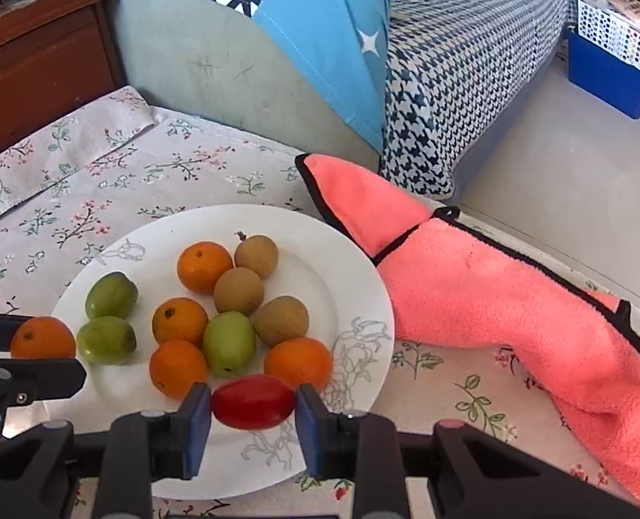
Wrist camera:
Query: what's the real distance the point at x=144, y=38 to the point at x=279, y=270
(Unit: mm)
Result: Roughly 336 mm
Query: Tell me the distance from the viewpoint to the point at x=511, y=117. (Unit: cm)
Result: Roughly 94.6 cm
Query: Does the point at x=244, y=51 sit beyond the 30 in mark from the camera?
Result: No
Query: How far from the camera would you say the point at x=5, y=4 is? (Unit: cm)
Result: Roughly 36.8 cm
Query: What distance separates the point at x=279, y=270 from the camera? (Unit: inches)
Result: Roughly 11.0 in
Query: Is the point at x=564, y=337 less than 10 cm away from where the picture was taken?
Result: No
